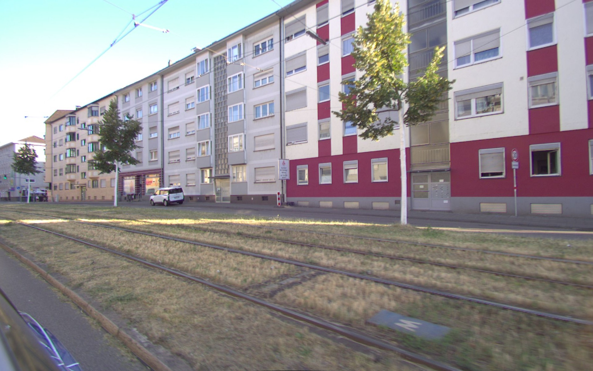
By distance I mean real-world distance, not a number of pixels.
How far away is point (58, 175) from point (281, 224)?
222ft

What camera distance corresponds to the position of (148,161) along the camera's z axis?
39.4 meters

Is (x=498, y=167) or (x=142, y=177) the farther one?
(x=142, y=177)

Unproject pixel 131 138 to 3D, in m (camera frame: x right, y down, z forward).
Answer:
(-12.67, -3.53, 24.29)

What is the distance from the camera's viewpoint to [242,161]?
1101 inches

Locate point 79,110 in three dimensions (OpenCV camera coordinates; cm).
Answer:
(-3708, -1250, 5373)

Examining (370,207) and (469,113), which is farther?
(370,207)

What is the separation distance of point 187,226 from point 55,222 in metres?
6.28

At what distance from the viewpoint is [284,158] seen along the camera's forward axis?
24210 mm

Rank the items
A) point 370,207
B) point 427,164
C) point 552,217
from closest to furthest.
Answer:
point 552,217 < point 427,164 < point 370,207

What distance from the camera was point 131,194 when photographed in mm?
41227

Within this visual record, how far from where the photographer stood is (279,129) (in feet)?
84.3

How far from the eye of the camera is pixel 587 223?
12.1 metres

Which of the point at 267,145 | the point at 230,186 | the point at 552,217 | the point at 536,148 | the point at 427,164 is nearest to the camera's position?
the point at 552,217

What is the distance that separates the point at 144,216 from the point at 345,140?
13.5m

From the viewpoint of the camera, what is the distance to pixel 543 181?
14521mm

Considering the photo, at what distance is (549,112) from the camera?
47.1 feet

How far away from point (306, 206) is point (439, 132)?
11.4m

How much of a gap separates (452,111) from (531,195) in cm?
563

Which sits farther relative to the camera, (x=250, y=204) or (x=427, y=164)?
(x=250, y=204)

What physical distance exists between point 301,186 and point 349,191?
171 inches

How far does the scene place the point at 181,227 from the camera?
32.0 feet

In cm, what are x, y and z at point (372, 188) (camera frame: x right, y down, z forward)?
(527, 23, 2024)
